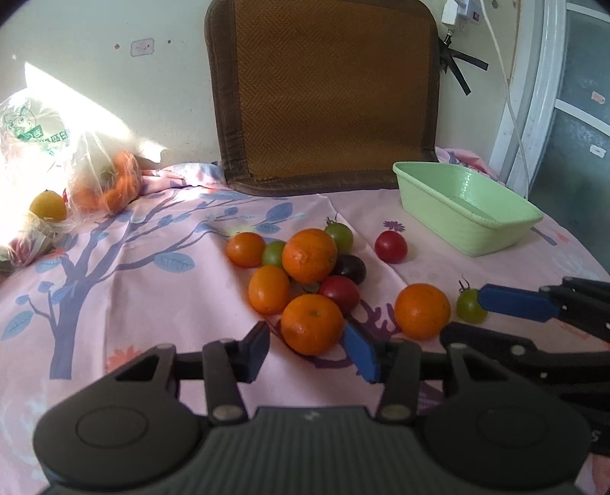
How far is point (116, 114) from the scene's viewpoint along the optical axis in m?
0.295

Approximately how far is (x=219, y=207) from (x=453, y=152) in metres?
0.484

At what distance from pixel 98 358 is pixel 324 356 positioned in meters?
0.155

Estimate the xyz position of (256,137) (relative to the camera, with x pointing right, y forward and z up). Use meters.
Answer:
(-0.082, 0.388, 0.185)

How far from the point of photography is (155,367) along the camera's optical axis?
3.17 inches

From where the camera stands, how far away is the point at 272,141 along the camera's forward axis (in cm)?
39.9

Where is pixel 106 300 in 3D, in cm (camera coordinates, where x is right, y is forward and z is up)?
(-16.0, 17.9, -3.0)

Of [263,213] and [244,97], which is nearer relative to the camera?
[263,213]

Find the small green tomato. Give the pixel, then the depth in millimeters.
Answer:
[471,305], 193 millimeters

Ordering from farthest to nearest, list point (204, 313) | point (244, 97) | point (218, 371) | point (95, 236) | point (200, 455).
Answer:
point (244, 97) > point (95, 236) > point (204, 313) > point (218, 371) > point (200, 455)

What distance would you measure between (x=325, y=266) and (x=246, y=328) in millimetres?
67

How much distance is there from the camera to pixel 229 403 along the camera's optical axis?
0.209ft

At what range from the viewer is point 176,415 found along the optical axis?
54mm

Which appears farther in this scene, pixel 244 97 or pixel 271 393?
pixel 244 97

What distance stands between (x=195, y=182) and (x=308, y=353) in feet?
1.009

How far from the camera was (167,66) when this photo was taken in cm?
28.4

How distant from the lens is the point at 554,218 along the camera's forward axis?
0.484 meters

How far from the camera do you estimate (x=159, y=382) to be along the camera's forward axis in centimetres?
6.8
